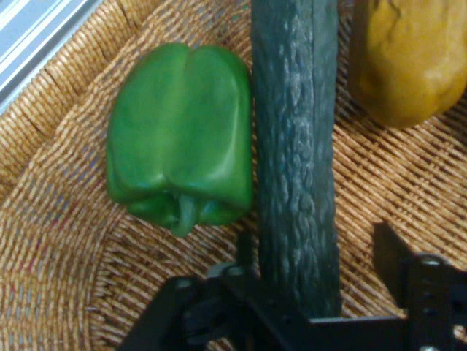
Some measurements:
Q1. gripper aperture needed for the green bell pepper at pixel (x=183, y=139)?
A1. 6.2cm

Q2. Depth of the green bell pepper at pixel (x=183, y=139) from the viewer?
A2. 18.7cm

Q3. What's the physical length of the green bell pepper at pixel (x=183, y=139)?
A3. 9.1cm

